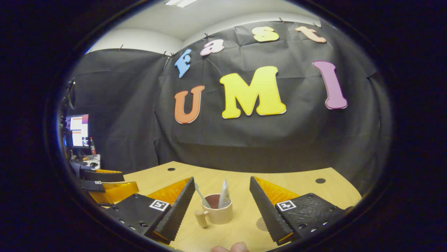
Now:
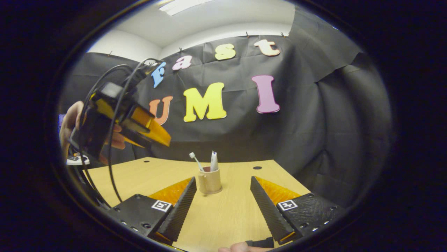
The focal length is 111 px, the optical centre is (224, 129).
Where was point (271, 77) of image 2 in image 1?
[332, 65]
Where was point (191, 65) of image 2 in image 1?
[225, 49]
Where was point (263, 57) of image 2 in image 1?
[312, 43]
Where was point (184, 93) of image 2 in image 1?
[221, 80]
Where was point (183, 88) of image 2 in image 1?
[219, 75]
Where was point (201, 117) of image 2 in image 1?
[248, 113]
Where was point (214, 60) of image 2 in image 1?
[254, 42]
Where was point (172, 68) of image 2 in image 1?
[200, 53]
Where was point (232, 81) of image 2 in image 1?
[286, 65]
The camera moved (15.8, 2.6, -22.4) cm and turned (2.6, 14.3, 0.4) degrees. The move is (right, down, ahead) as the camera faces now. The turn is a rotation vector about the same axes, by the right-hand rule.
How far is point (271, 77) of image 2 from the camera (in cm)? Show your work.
In image 1: (332, 65)
Lens distortion: too large to triangulate
Depth by eye ≈ 64.8 cm
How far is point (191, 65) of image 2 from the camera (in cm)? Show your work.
In image 1: (225, 49)
Lens distortion: too large to triangulate
Depth by eye ≈ 89.5 cm
